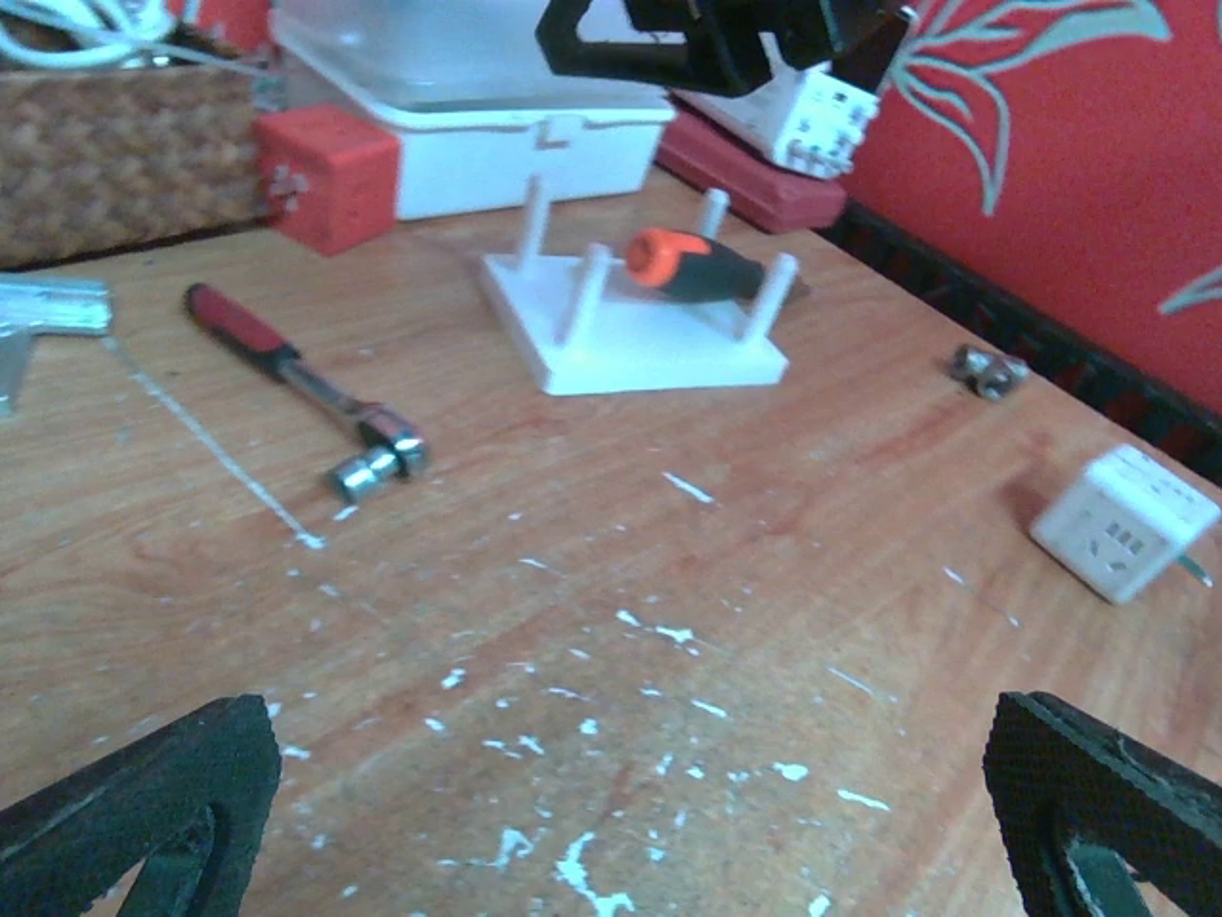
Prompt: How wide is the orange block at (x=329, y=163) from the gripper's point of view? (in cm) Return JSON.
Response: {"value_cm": 7.3}

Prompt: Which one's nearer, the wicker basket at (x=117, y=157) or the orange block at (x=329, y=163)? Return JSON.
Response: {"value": "wicker basket"}

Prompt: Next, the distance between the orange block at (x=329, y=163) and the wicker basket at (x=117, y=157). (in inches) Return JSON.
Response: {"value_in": 3.8}

